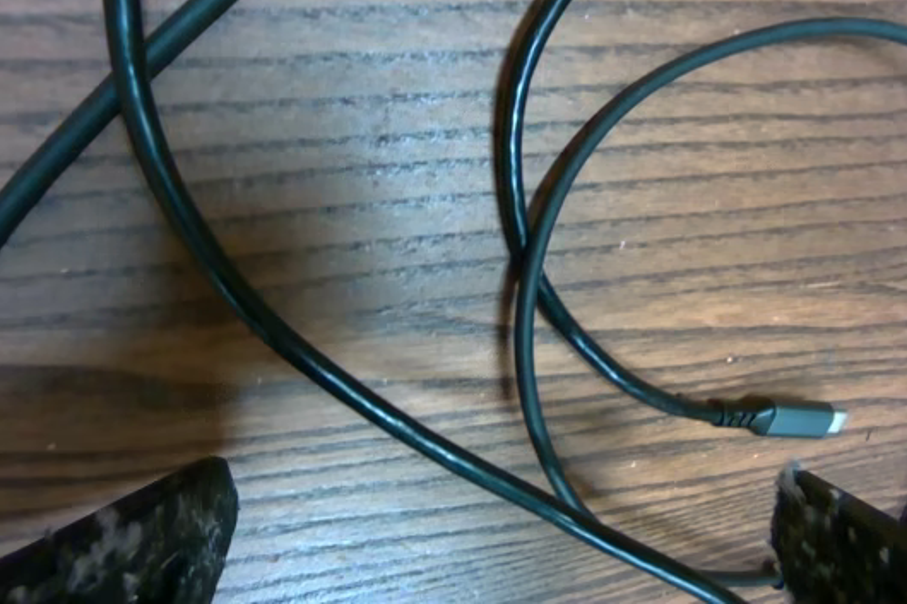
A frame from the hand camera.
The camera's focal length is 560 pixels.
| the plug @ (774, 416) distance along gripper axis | 4.7 centimetres. |
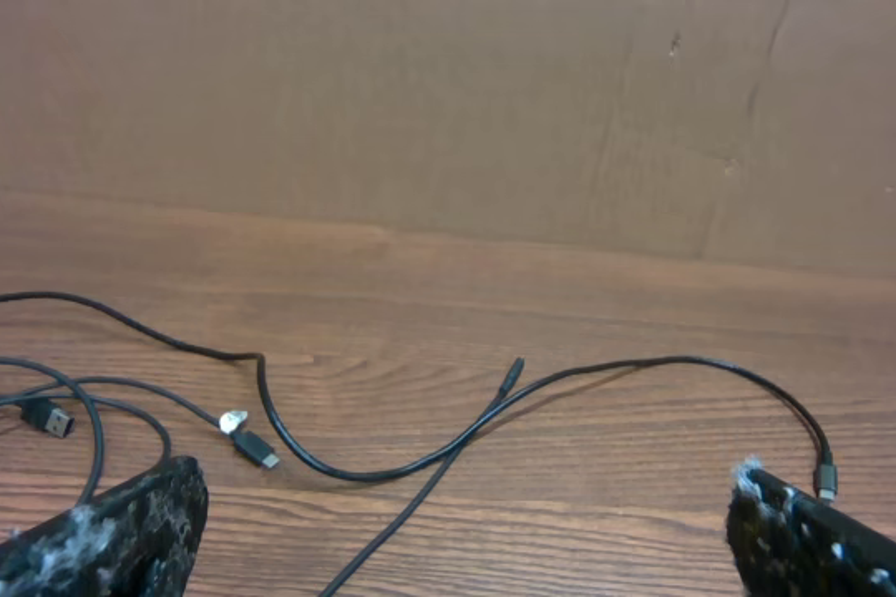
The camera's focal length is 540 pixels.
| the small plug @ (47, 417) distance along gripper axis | 17.0 centimetres. |
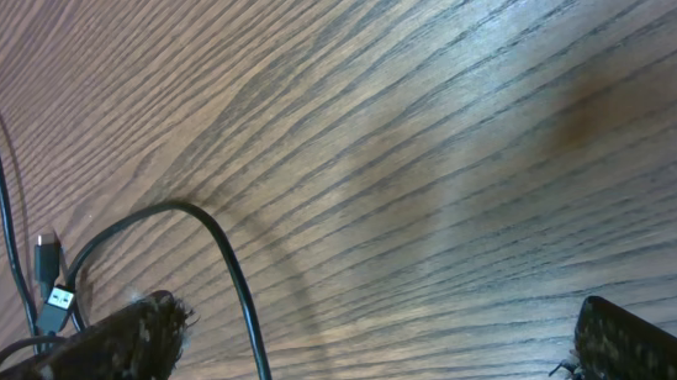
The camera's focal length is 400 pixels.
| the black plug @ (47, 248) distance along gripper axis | 14.5 centimetres. |
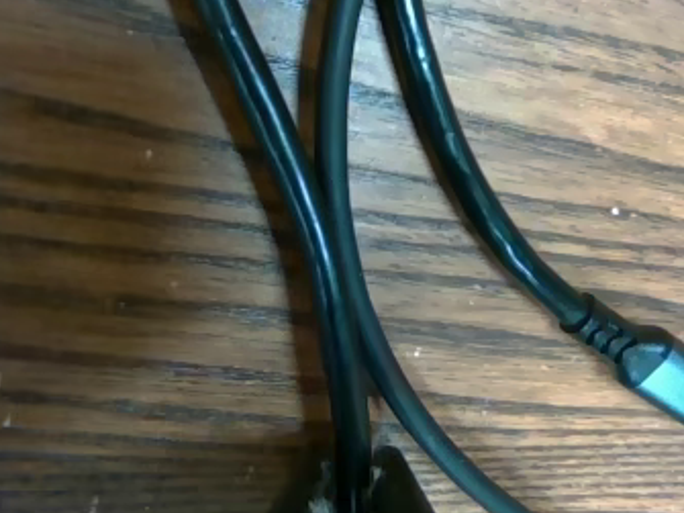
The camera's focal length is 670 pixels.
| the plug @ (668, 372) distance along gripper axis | 1.7 centimetres. |
